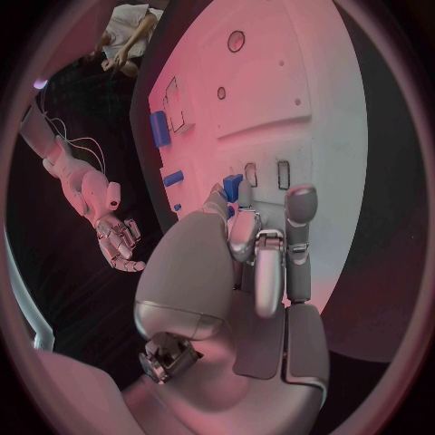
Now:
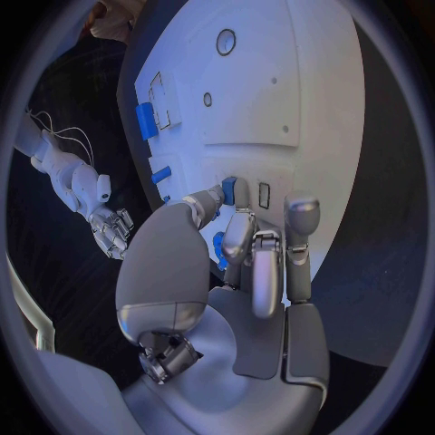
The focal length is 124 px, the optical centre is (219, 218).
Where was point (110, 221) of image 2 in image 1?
[116, 229]
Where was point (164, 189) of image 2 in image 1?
[174, 197]
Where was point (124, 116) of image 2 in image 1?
[137, 133]
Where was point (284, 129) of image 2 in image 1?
[296, 102]
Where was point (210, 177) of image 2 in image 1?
[225, 170]
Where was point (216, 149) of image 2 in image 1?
[230, 141]
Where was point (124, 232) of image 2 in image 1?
[130, 242]
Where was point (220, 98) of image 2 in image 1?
[233, 89]
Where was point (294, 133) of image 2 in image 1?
[306, 104]
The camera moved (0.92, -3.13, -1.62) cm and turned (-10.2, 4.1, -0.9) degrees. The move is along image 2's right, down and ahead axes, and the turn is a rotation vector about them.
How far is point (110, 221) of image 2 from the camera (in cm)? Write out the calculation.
Same point in image 1: (116, 229)
Lens distortion: too large to triangulate
Estimated depth: about 23.7 cm
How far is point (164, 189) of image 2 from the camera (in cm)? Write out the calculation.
Same point in image 1: (174, 197)
Lens distortion: too large to triangulate
Estimated depth: about 27.1 cm
